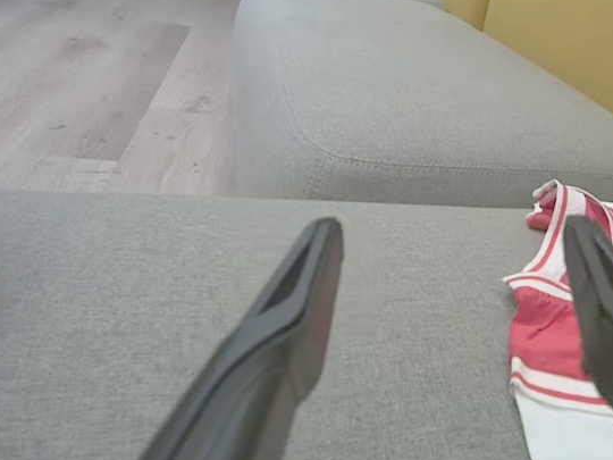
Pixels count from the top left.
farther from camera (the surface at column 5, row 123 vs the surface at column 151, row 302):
The surface at column 5, row 123.
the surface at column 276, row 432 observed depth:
0.076 meters.
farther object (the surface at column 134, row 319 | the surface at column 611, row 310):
The surface at column 134, row 319.
